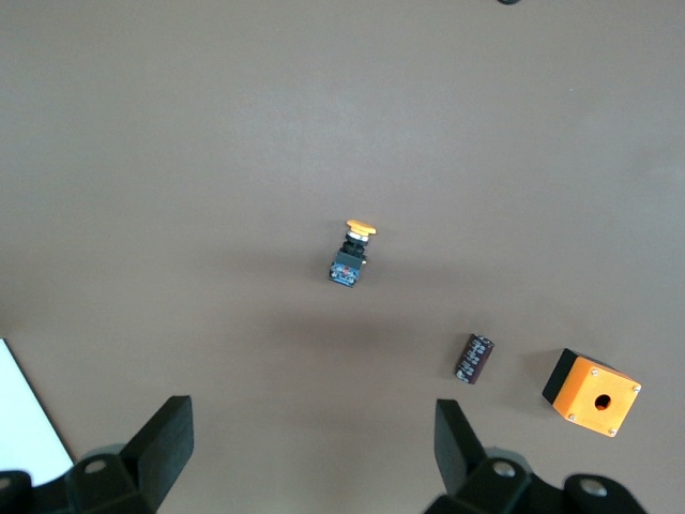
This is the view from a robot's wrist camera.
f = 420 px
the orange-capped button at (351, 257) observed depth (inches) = 20.5
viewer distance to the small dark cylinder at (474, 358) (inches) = 21.5
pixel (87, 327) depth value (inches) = 22.1
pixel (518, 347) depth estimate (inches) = 22.5
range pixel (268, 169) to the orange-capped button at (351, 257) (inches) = 6.1
